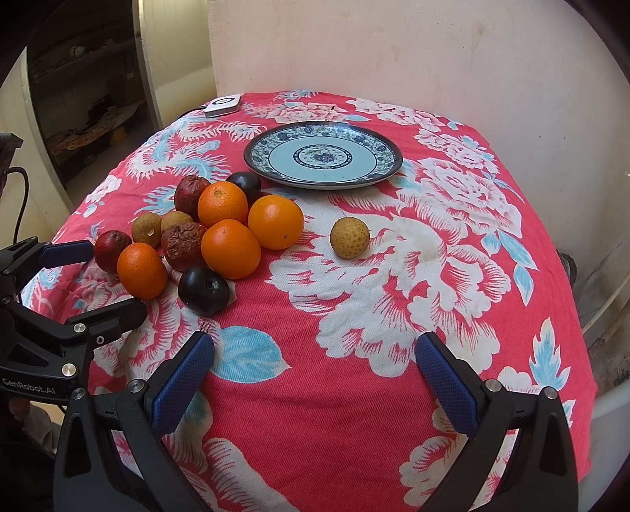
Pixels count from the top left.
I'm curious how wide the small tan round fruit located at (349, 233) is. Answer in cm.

approximately 2 centimetres

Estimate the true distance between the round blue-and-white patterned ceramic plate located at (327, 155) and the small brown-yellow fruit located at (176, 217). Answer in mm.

approximately 150 millimetres

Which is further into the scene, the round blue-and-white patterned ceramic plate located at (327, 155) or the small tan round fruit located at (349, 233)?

the round blue-and-white patterned ceramic plate

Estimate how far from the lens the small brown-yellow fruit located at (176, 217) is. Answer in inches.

approximately 6 inches

